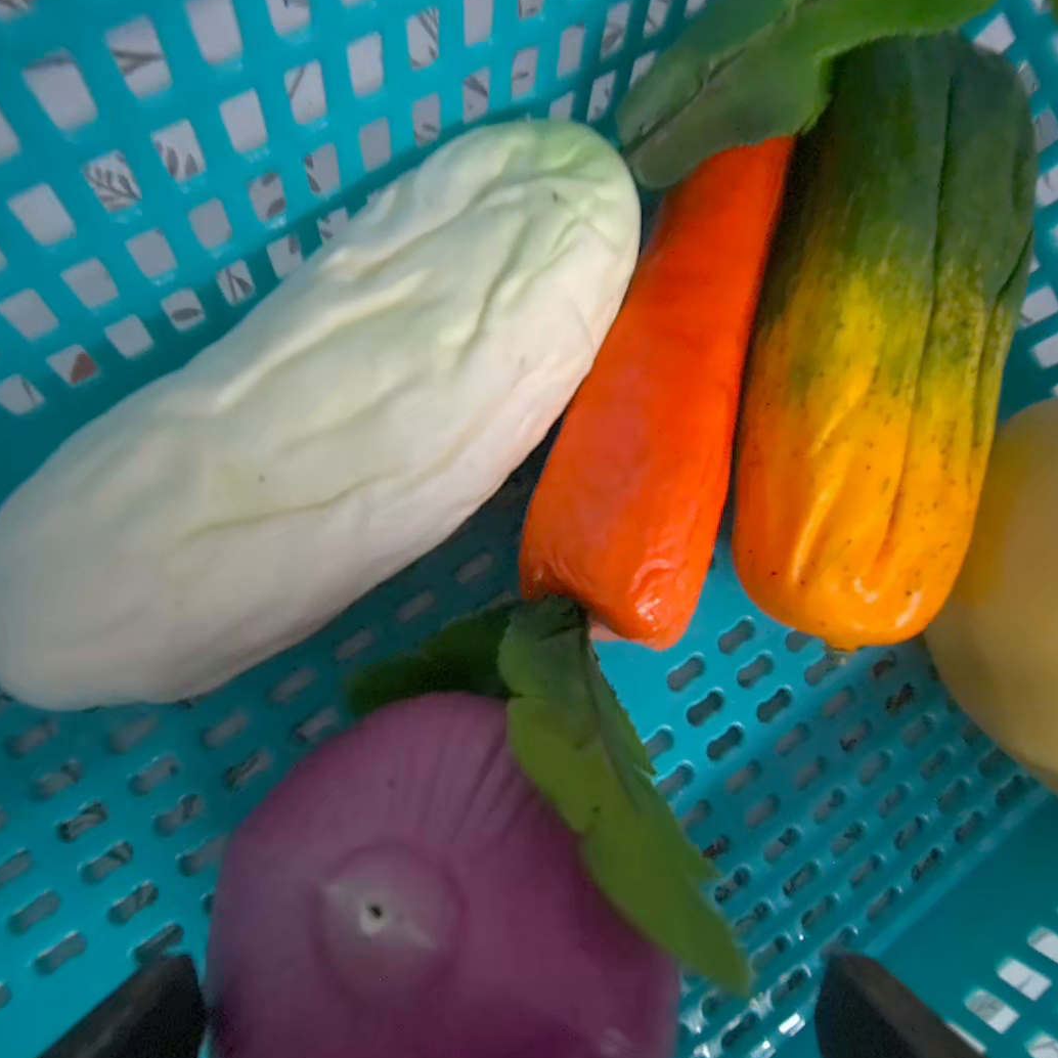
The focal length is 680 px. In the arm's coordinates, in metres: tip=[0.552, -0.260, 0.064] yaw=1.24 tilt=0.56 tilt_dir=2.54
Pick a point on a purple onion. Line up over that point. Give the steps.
Purple onion: pixel (441, 1001)
Going straight down, the gripper lands at: (504, 996)
Offset right in the picture ~ -0.010 m
Offset up in the picture ~ 0.005 m
Picture right, in the arm's axes = (cos(yaw), sin(yaw)) = (cos(1.24), sin(1.24)) = (0.325, 0.946)
Picture up, in the arm's axes = (-sin(yaw), cos(yaw)) = (-0.946, 0.325)
Move = offset right * picture right + offset up * picture up = -0.010 * (0.325, 0.946) + 0.005 * (-0.946, 0.325) = (-0.008, -0.008) m
New position = tip + move = (0.552, -0.260) + (-0.008, -0.008) = (0.544, -0.268) m
Distance to move = sqrt((-0.008)**2 + (-0.008)**2) = 0.011 m
Already lined up (within 0.02 m)? 0.011 < 0.02, so yes
